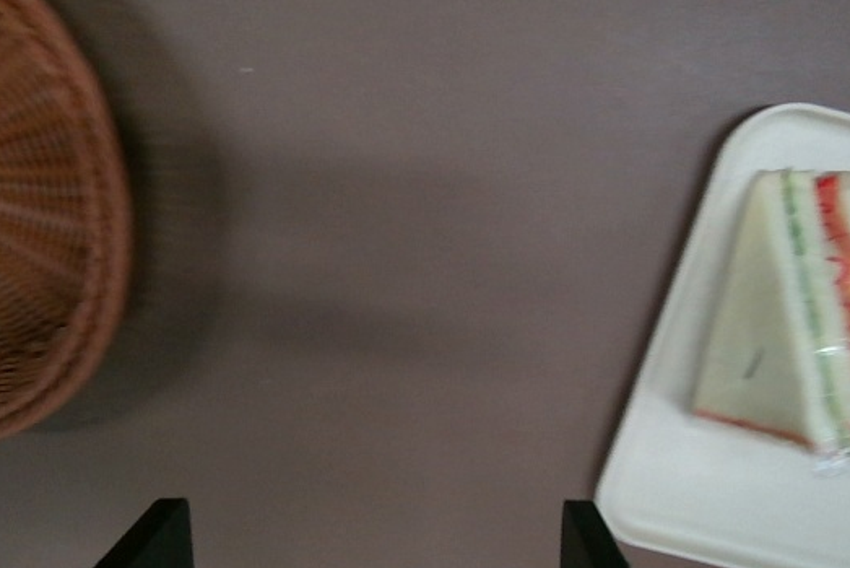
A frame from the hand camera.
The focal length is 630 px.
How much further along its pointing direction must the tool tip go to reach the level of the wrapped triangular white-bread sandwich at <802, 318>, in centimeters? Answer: 10.6 centimeters
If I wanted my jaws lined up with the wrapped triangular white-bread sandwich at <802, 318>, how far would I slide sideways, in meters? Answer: right 0.170 meters
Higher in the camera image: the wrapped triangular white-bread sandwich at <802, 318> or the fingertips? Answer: the wrapped triangular white-bread sandwich at <802, 318>
